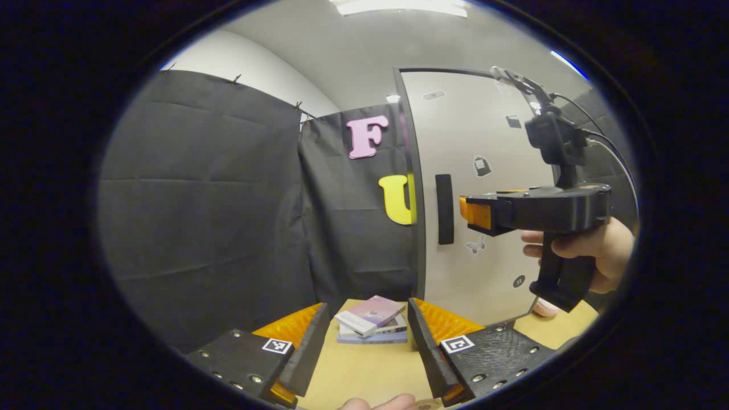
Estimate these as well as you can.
Of the two, the spot at pixel (512, 185) and the spot at pixel (344, 333), which one is farther back?
spot at pixel (344, 333)
Compared with the spot at pixel (319, 234), is the spot at pixel (461, 311) closer to the camera? (Y/N)
Y
So how far is the spot at pixel (344, 333) from the spot at pixel (461, 311)? In metres, please. Digits only.
0.501
Looking at this photo, what's the depth of the spot at pixel (438, 303)? In metres, please. Digits only.
0.369
How far does the spot at pixel (319, 234) sit from the spot at pixel (512, 185)? In metres, please. Digits only.
1.001
How far back from the lens is the spot at pixel (421, 135)? In metres, please. Digits only.
0.347
What distance is the spot at pixel (414, 139) from the camera at? In metres, please. Digits only.
0.347
